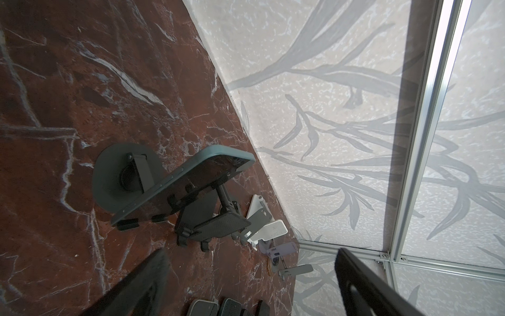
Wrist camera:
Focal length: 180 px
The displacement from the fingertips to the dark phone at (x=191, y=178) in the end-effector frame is 47 mm to the left, 9 mm up and 61 mm forward.
